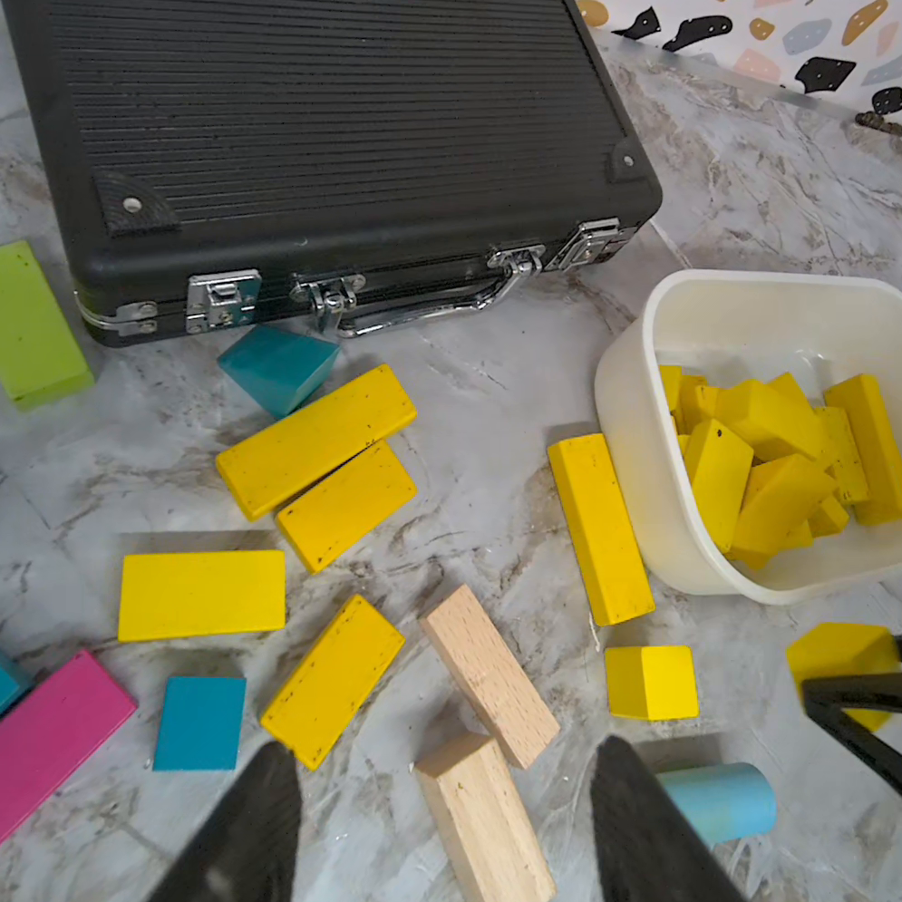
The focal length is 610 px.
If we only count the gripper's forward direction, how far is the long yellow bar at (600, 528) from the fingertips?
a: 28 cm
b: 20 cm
b
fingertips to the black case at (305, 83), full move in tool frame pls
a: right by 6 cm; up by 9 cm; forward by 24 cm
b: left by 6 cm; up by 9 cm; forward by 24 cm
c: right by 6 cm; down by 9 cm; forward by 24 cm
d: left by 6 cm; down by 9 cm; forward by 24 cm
b
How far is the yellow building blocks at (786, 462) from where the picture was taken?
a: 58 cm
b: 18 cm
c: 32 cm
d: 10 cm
c
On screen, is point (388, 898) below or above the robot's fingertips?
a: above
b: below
b
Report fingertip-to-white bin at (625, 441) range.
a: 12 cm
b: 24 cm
b
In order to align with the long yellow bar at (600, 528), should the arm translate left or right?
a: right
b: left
a
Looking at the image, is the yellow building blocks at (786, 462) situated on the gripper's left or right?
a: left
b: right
b
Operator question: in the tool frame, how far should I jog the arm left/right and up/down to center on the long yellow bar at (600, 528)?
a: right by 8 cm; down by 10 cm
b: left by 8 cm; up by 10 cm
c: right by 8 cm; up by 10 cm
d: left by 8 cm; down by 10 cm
a
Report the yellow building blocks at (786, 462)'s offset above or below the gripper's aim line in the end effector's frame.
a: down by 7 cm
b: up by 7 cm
a
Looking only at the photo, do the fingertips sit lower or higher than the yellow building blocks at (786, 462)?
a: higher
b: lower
b
